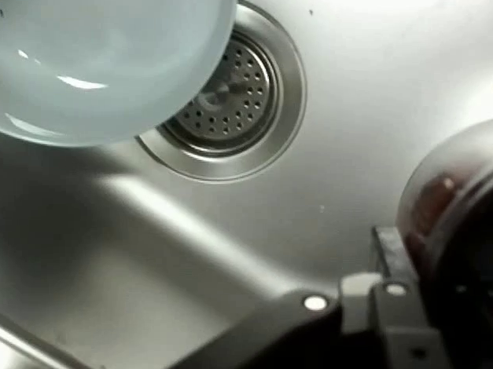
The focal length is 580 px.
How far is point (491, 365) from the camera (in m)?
0.125
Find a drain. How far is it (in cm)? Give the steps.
Location: (227, 135)
Edges: (187, 175), (290, 38)
Size in pixels = √((290 − 187)² + (175 − 38)²) = 171 px
Physical size ≈ 11.3 cm
Depth = focal length × physical size / size in pixels = 580 × 11.3 / 171 = 38.3 cm
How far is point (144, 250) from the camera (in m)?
0.405
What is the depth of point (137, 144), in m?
0.384
